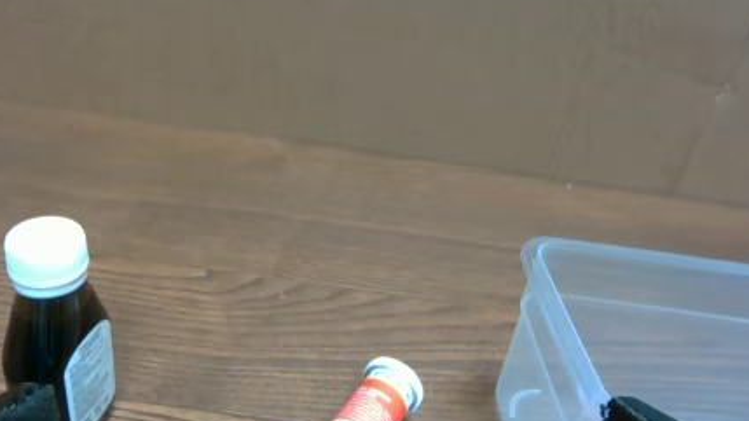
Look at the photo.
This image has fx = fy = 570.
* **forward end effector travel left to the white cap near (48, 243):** 12cm
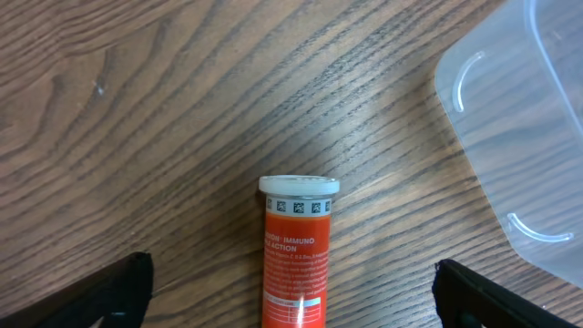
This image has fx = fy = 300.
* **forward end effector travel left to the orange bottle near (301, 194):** 3cm
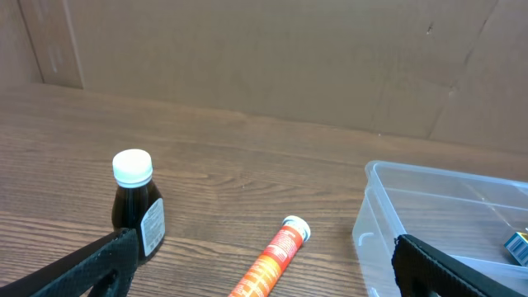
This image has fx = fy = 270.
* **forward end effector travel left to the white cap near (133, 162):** 12cm
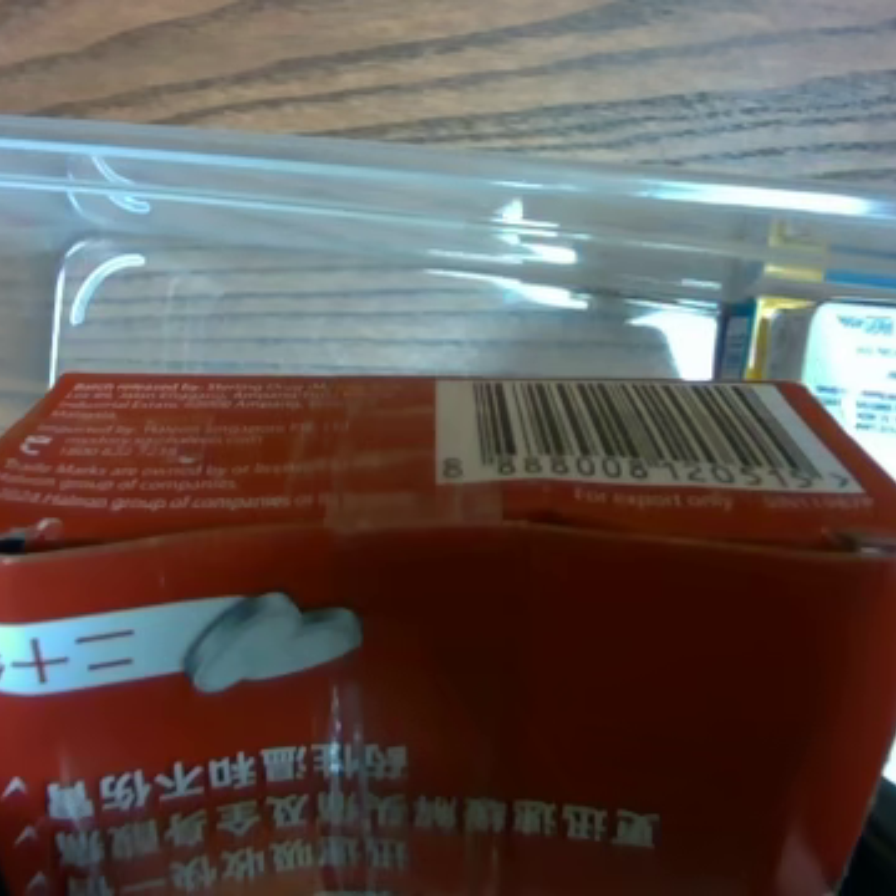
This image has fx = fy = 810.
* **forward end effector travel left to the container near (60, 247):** 18cm
